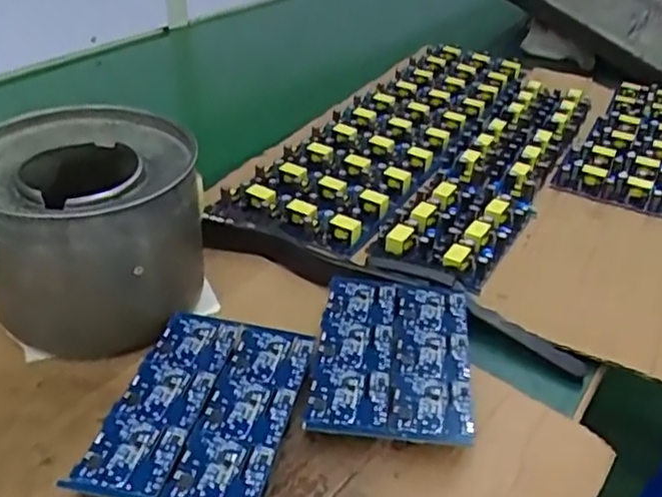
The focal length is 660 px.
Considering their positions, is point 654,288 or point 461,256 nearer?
point 461,256

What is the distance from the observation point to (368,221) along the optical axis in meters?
0.556

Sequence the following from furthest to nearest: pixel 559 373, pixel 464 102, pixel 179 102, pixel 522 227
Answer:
pixel 179 102 → pixel 464 102 → pixel 522 227 → pixel 559 373

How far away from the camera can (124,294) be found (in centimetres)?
40.6

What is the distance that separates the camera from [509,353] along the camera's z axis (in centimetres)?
44.7

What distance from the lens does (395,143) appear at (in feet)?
2.157

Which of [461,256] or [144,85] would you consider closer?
[461,256]

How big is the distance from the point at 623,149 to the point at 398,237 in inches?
12.15

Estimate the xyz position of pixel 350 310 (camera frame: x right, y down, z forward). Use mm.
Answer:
(13, 41, 444)

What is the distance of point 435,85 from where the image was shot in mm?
794

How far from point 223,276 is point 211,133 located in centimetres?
88.8

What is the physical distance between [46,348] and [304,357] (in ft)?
0.529

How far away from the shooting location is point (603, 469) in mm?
374

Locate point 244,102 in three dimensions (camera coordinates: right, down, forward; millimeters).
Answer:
(-167, -283, 1289)

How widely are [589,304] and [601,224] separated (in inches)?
4.38

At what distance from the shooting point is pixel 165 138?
0.458 m

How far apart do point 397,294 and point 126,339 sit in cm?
18.2

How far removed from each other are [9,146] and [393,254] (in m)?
0.278

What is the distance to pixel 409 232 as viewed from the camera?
52.0 centimetres

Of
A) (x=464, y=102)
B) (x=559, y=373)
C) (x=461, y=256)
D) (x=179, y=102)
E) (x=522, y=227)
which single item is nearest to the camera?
(x=559, y=373)

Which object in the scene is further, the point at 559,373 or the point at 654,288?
the point at 654,288

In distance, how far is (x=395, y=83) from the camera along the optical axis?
2.593 ft

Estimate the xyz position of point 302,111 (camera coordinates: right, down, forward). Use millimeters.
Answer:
(-55, -272, 1314)
